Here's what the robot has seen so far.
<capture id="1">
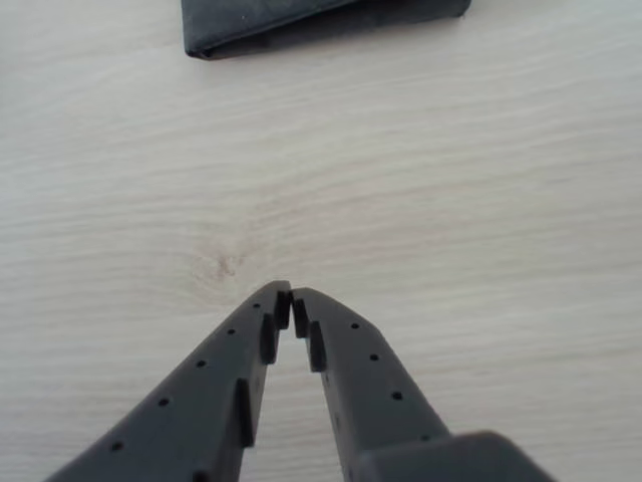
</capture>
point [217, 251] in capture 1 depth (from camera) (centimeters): 23.0
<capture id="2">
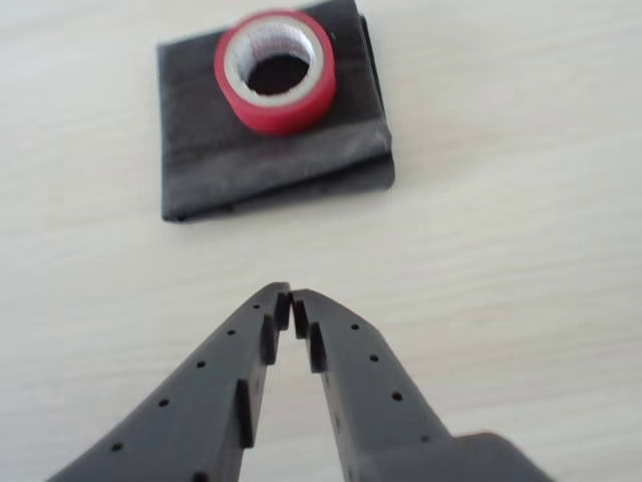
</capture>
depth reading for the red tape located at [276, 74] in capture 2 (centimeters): 23.4
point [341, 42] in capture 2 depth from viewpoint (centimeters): 24.1
